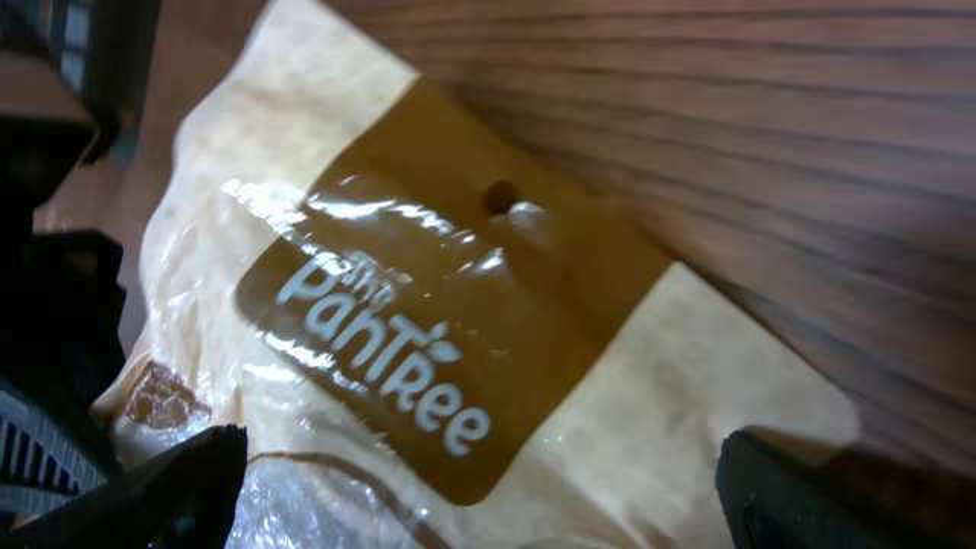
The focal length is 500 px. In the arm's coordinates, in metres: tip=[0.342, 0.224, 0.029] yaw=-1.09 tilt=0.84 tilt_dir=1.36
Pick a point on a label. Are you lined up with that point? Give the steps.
Label: pixel (435, 343)
Going straight down, the gripper lands at: (559, 428)
Gap right in the image ≈ -0.030 m
Gap up in the image ≈ 0.019 m
Image right, in the arm's axes = (cos(yaw), sin(yaw)) = (cos(-1.09), sin(-1.09)) = (0.462, -0.887)
Image up, in the arm's axes = (-sin(yaw), cos(yaw)) = (0.887, 0.462)
Move = gap right × image right + gap up × image up = -0.030 × (0.462, -0.887) + 0.019 × (0.887, 0.462) = (0.003, 0.035) m
Target = tip + move = (0.342, 0.224) + (0.003, 0.035) = (0.345, 0.259) m
Distance to move = √(0.003² + 0.035²) = 0.035 m
Lined up (within 0.02 m)? 0.035 ≥ 0.02, so no
